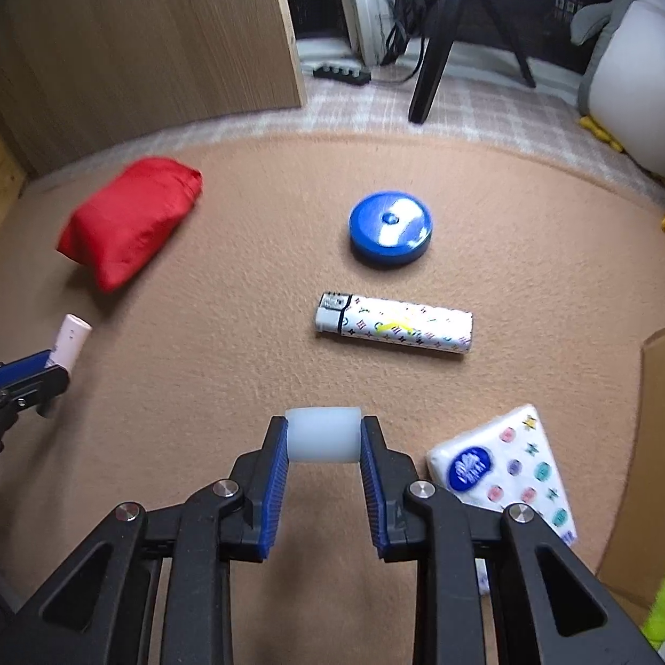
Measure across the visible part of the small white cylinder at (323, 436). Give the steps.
Actual span ≈ 2.0 cm
Opposite edges: (323, 407), (323, 462)
Apparent span = 462 − 407 = 55 px
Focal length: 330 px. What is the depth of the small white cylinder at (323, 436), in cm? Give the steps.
Distance = focal length × actual span / apparent span = 330 × 2.0 / 55 = 12.0 cm
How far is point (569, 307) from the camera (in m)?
0.158
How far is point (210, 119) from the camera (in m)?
0.295
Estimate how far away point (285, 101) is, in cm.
26.3
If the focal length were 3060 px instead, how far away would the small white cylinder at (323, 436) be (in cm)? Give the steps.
Distance = focal length × actual span / apparent span = 3060 × 2.0 / 55 = 111.3 cm
